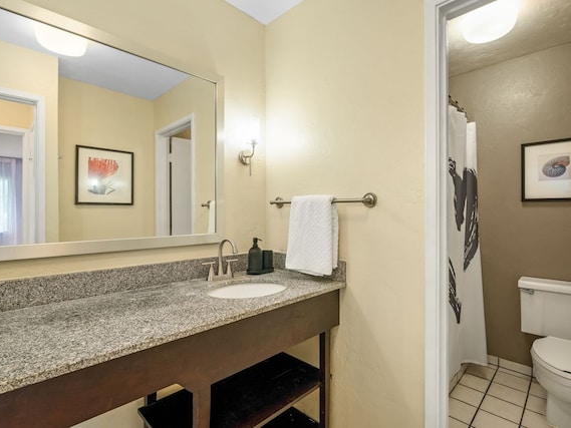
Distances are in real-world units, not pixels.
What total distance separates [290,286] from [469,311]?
1446 mm

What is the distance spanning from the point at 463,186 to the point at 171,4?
6.59 ft

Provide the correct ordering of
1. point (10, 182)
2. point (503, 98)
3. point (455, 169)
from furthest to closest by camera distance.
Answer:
point (503, 98), point (455, 169), point (10, 182)

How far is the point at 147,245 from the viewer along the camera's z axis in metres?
1.36

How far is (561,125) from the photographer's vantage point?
1978 millimetres

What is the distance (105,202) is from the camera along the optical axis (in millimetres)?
1290

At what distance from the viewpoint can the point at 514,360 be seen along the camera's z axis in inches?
85.3

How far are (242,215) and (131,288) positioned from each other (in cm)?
70

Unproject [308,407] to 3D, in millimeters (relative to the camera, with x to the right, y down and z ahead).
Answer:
(129, 1077, 1611)

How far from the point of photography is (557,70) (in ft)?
6.48

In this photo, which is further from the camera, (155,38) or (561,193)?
(561,193)

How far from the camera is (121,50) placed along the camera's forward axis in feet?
4.26

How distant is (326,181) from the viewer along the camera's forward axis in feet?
5.04

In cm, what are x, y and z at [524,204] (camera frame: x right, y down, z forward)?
(177, -7, 212)

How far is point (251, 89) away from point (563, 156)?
217 cm

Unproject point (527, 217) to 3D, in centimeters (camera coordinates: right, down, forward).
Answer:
(178, 2, 210)

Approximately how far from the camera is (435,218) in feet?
3.75

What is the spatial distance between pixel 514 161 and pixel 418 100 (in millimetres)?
1520

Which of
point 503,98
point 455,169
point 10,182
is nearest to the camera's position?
point 10,182

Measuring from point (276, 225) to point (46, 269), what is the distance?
1105 mm

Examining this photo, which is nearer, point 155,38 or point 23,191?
point 23,191

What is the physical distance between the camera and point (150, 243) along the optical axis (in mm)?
1373
